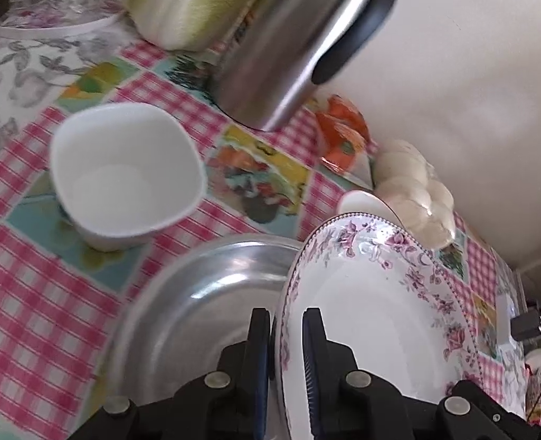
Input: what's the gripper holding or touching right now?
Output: a white plate with a floral rim
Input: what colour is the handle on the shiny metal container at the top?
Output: black
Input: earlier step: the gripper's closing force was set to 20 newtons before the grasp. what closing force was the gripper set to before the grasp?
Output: it was set to 20 newtons.
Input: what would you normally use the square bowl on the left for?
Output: holding or serving food
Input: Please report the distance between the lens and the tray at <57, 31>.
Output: 29.0 cm
